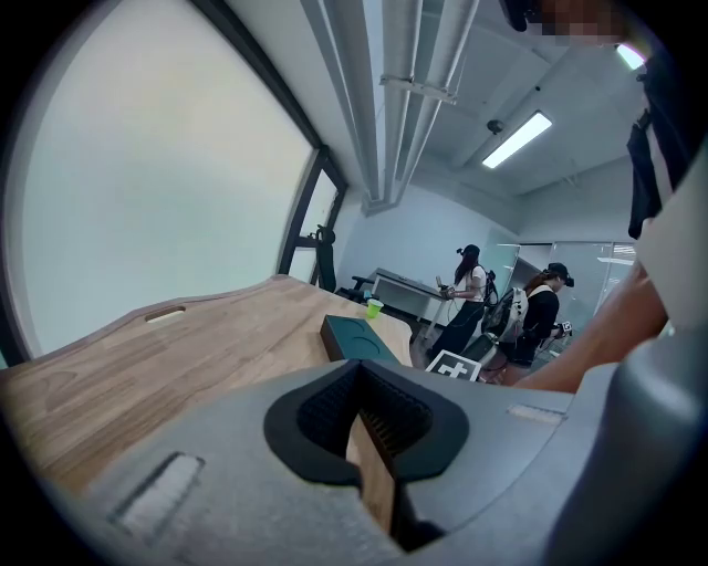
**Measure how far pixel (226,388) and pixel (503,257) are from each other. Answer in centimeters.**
426.7 cm.

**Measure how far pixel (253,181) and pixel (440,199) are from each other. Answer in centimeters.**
320.9 cm.

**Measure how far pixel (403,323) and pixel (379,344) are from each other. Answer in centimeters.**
47.3 cm.

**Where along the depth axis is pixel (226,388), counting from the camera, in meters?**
0.228 m.

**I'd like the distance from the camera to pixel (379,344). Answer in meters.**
0.465 m.

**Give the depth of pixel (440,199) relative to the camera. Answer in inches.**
112.8 in.

